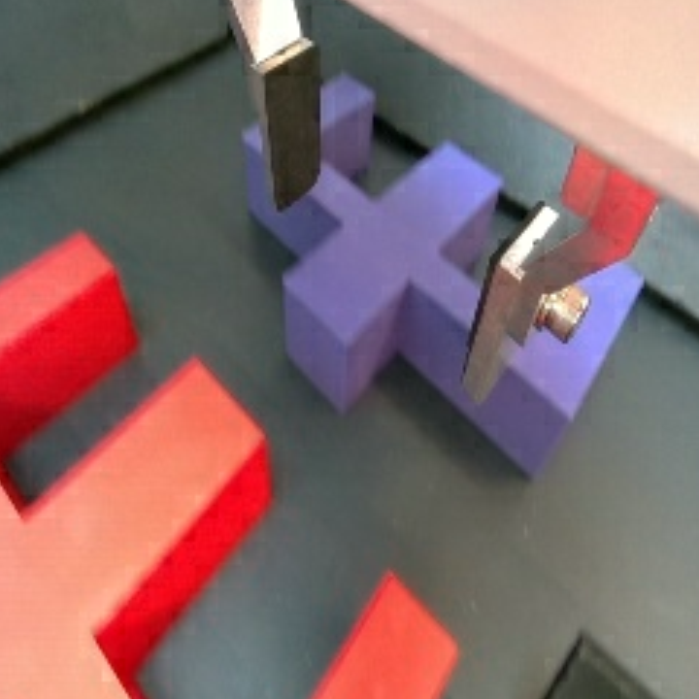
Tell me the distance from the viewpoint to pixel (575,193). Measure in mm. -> 97mm
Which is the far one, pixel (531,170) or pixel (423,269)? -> Pixel (531,170)
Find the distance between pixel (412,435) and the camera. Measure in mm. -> 166mm
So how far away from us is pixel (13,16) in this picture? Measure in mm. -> 218mm
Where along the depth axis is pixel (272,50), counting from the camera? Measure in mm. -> 146mm
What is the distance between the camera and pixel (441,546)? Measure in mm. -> 146mm
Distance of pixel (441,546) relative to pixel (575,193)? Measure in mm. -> 89mm
